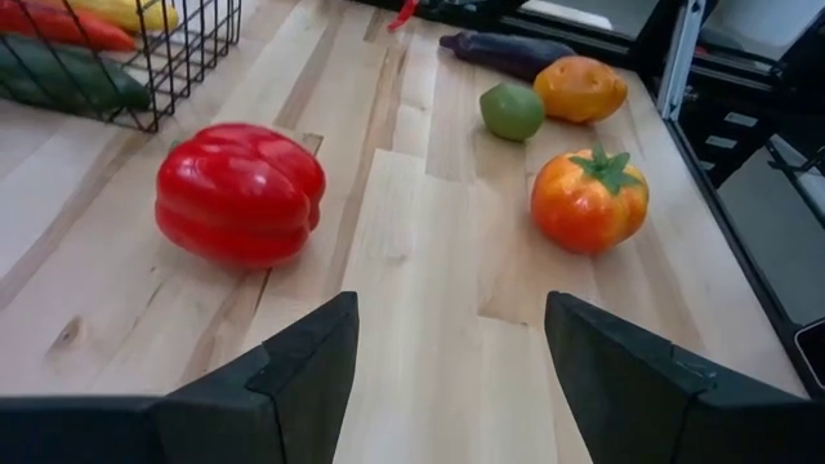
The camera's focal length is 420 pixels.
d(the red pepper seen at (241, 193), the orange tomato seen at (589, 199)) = 0.216m
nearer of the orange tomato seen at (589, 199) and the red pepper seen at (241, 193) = The red pepper
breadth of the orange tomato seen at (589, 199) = 0.080m
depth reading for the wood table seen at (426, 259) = 0.287m
